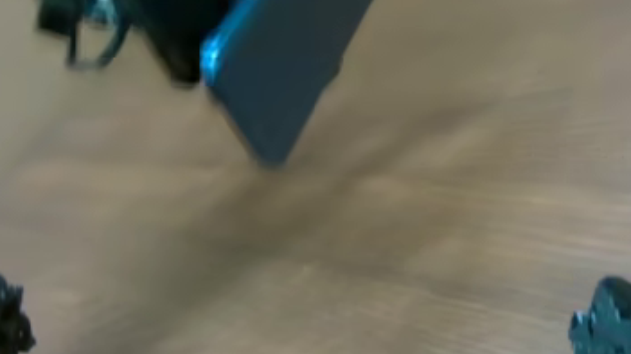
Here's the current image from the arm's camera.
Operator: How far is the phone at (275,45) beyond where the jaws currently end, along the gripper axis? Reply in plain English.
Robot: The along-axis distance from the fingertips to the phone at (275,45) works out to 16.3 centimetres.
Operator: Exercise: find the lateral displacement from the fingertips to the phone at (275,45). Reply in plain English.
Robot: With respect to the gripper tips, the lateral displacement of the phone at (275,45) is 1.5 centimetres to the left.
